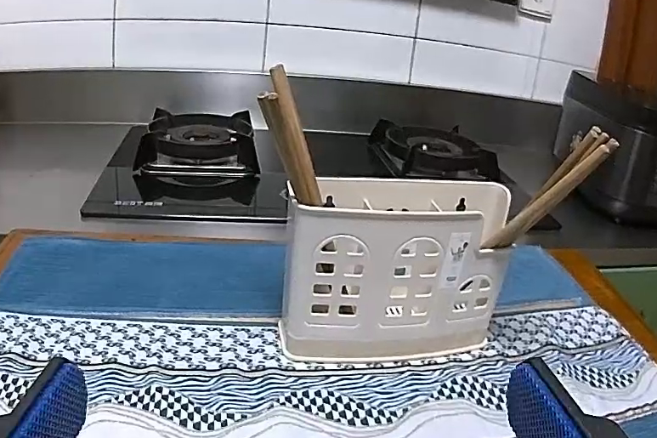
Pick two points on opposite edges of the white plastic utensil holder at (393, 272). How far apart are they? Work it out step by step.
True size ≈ 15.6 cm
Edges: (394, 359), (397, 179)
Apparent size = √((397 − 394)² + (359 − 179)²) = 180 px
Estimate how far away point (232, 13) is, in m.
1.04
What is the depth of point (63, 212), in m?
0.70
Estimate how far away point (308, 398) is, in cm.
39.4
